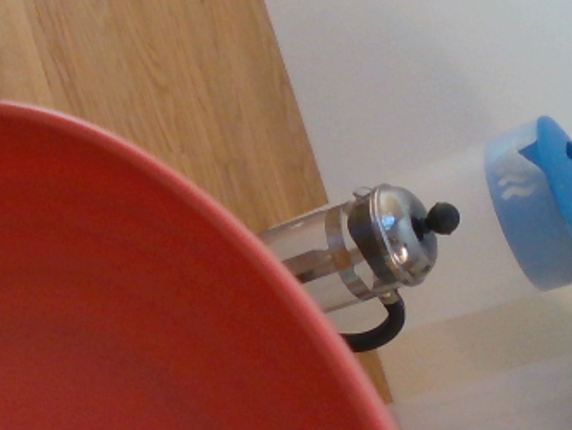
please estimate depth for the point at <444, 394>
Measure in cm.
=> It's 90.9cm away.
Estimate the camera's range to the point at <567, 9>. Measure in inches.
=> The depth is 35.5in.
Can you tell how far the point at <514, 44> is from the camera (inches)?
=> I'd estimate 36.4in.
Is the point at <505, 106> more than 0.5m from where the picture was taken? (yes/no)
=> Yes
